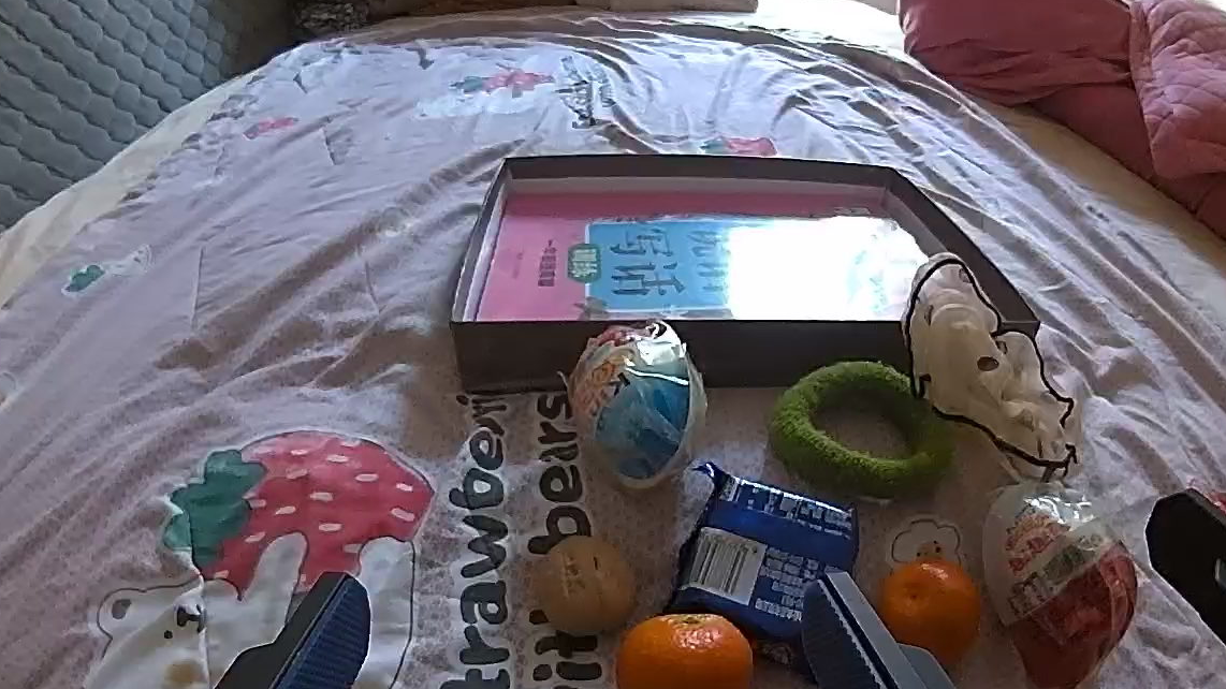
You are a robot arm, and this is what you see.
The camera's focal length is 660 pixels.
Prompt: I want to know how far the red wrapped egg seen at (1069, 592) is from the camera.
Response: 17.3 cm

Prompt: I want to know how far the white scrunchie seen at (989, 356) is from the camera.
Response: 22.0 cm

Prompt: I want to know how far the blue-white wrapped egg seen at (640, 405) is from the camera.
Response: 22.6 cm

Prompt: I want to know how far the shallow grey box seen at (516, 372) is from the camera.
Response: 30.6 cm

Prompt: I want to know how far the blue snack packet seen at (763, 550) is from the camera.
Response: 21.0 cm

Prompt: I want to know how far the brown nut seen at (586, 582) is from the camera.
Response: 20.6 cm

